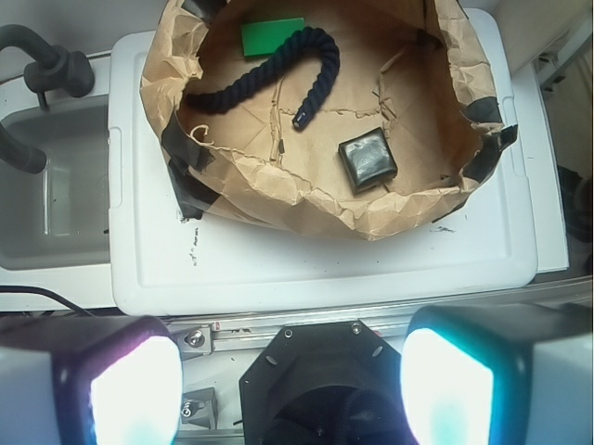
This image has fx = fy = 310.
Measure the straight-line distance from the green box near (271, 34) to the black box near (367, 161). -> 0.157 meters
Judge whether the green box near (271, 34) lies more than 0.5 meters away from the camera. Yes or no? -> No
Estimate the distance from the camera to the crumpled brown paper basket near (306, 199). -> 0.175 meters
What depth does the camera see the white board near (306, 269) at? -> 0.291 meters
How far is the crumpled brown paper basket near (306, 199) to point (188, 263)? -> 0.169 meters
